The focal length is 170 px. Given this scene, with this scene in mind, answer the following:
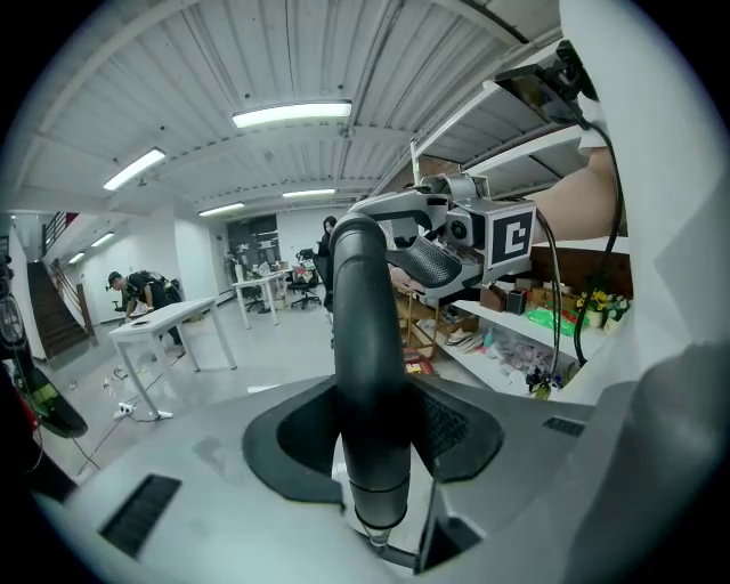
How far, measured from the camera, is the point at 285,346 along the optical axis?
6.114 ft

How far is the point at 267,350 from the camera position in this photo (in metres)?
1.76

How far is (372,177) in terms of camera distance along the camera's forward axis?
387.6 cm

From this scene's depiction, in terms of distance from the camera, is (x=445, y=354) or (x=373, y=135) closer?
(x=445, y=354)

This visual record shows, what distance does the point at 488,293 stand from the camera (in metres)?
0.89

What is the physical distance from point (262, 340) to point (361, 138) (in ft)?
10.48

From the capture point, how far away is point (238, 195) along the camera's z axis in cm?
323.1

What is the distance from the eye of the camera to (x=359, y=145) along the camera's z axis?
96.20 inches

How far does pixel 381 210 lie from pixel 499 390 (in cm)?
118.2

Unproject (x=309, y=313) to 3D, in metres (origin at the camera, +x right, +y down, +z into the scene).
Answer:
(-1.078, 0.392, 2.961)

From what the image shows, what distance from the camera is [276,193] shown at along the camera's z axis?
3493mm

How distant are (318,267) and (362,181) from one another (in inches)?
130.76

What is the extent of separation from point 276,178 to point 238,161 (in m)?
1.07

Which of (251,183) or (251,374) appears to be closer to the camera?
(251,374)

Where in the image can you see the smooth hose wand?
[368, 376]

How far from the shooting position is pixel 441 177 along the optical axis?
17.6 centimetres

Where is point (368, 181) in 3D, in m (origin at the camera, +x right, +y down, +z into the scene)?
(-0.035, -2.792, 3.982)

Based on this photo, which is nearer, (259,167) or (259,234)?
(259,167)
